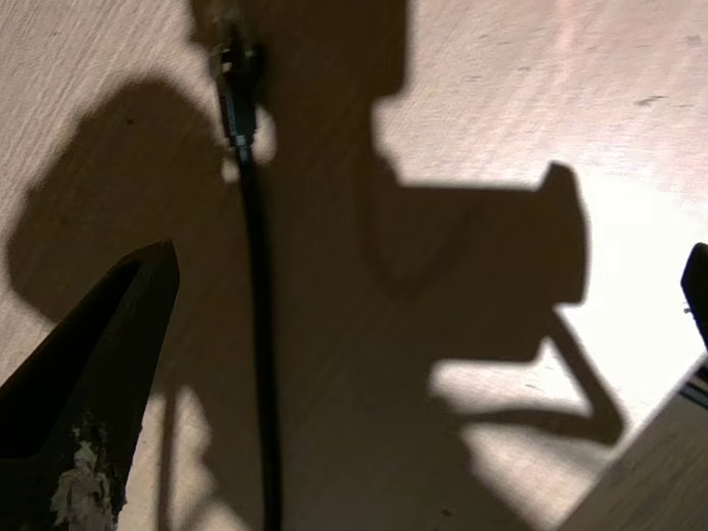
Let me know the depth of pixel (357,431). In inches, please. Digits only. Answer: 9.0
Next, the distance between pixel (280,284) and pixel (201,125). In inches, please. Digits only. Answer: 2.3
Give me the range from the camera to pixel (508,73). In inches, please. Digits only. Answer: 7.9
